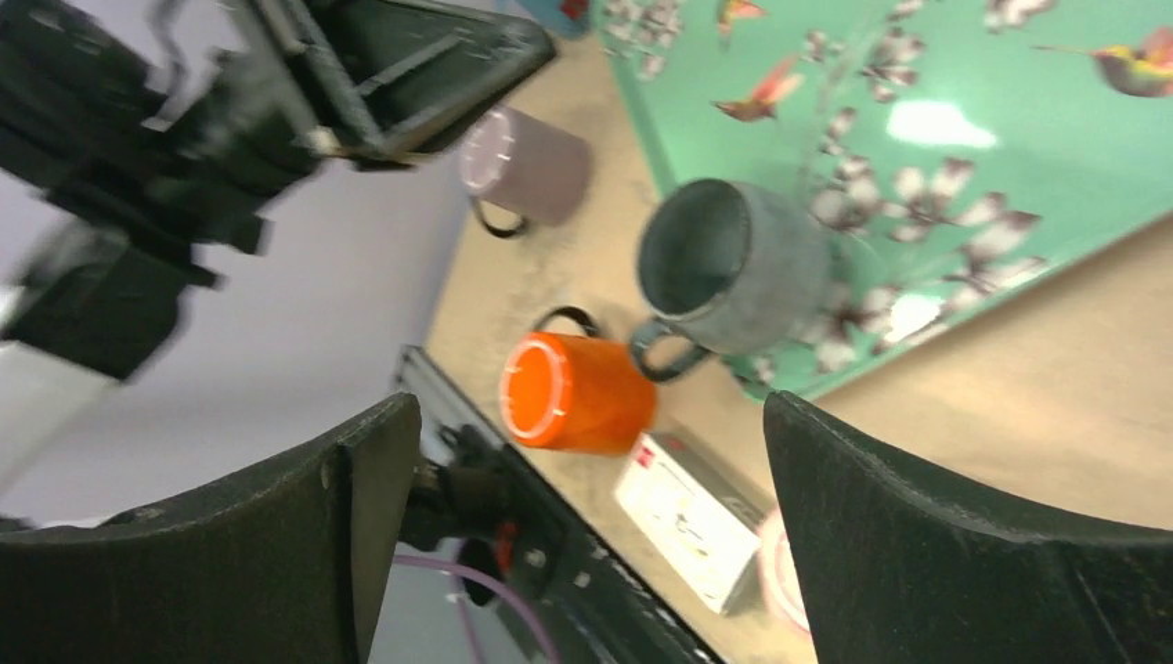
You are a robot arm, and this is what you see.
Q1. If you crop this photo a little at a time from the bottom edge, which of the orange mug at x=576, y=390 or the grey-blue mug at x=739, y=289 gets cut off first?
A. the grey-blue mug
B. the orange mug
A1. B

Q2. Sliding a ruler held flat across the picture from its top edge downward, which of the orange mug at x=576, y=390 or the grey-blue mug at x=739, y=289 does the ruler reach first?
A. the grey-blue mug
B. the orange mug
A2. A

